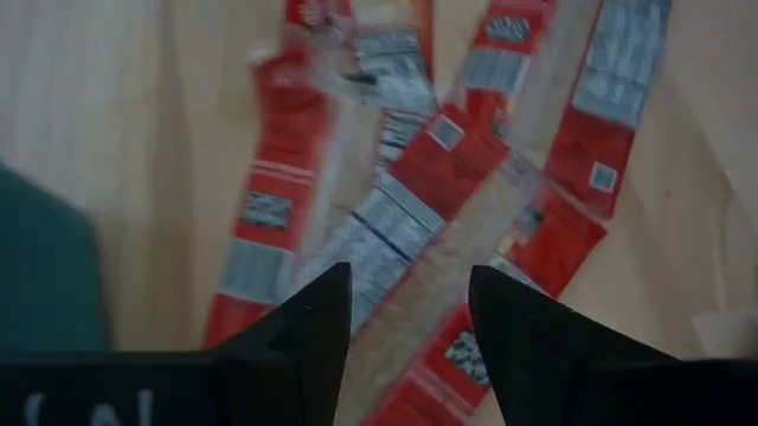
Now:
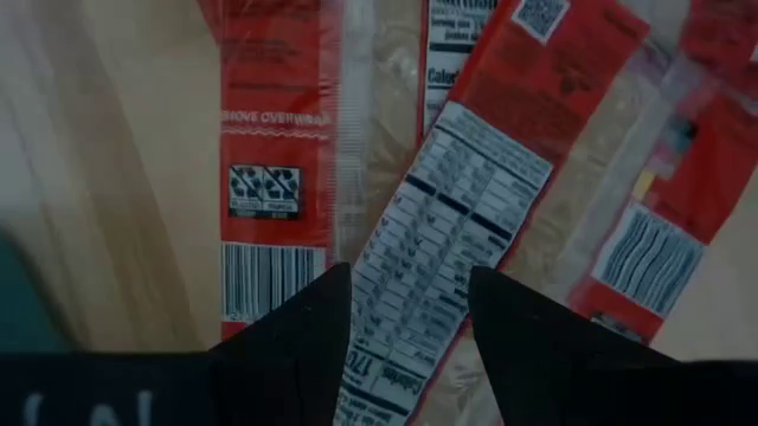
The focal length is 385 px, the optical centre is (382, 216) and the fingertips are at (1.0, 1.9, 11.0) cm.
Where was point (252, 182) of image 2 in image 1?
[261, 203]
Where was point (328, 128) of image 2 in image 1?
[313, 179]
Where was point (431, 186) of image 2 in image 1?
[366, 220]
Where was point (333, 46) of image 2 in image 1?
[326, 134]
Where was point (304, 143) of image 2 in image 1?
[298, 186]
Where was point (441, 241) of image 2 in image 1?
[366, 255]
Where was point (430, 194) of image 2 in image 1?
[364, 224]
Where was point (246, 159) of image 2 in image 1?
[261, 189]
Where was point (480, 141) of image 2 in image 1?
[400, 198]
